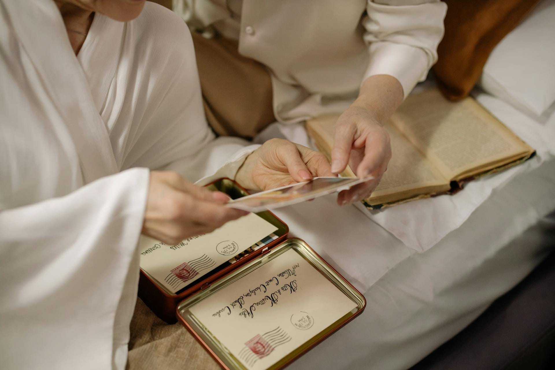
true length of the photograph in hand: 0.123 m
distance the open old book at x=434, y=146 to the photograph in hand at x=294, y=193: 0.315 m
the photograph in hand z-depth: 0.432 m
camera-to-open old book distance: 0.675 m
